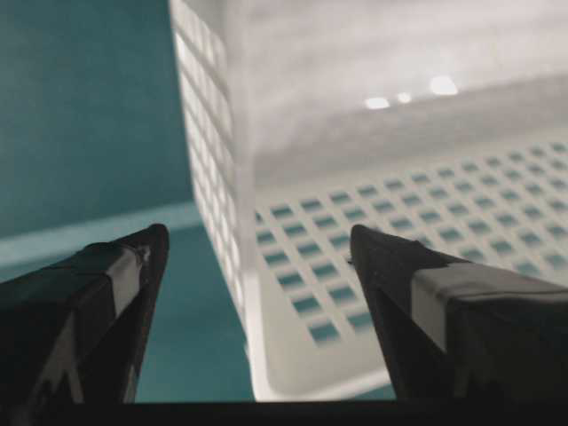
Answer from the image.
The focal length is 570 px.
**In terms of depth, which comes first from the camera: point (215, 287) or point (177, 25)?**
Point (177, 25)

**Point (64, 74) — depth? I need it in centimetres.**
About 23.1 cm

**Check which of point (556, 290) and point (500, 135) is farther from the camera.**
Point (500, 135)

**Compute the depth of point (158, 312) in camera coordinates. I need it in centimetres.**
About 29.6 cm

